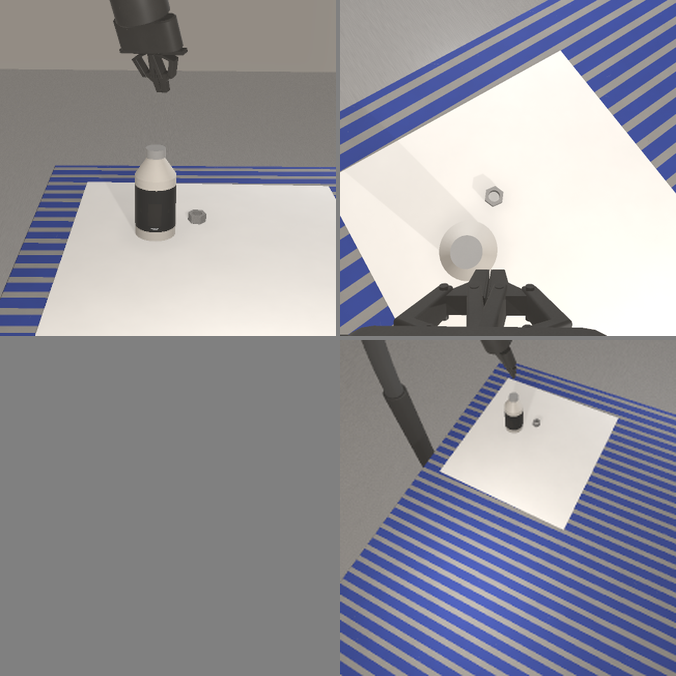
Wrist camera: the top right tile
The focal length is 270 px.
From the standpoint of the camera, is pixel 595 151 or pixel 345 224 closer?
pixel 345 224

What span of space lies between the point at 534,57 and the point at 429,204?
12.18 inches

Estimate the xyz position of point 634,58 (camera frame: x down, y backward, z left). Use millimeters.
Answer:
(-201, -492, -233)

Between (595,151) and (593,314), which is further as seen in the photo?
(595,151)

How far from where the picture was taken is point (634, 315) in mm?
377

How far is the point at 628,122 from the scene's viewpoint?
1.497ft

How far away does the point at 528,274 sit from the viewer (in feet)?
1.236

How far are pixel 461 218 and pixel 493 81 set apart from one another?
0.235 metres

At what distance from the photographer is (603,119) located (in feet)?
1.482

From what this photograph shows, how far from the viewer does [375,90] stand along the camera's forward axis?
4.034ft

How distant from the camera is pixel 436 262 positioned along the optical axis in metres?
0.369

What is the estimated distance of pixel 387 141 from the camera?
16.04 inches

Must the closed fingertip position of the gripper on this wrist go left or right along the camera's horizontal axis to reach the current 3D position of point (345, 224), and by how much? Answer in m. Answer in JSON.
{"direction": "left", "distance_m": 0.220}

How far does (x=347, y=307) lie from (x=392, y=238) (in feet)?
0.330

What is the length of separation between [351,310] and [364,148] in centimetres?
22.6

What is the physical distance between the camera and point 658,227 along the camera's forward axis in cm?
41.3

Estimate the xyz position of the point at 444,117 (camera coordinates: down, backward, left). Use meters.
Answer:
(-0.082, -0.425, 0.102)

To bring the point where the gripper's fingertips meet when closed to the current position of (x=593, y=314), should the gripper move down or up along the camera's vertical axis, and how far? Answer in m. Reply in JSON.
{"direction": "down", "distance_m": 0.139}

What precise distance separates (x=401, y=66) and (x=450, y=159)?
1077 mm

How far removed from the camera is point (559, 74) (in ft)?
1.530

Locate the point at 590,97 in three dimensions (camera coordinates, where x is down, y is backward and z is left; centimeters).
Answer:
(-12.2, -46.1, -14.1)

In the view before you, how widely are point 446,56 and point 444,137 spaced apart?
0.150 m

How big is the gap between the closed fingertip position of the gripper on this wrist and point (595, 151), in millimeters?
331

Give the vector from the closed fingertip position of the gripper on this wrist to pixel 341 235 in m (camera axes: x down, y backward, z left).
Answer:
(0.030, -0.210, 0.224)
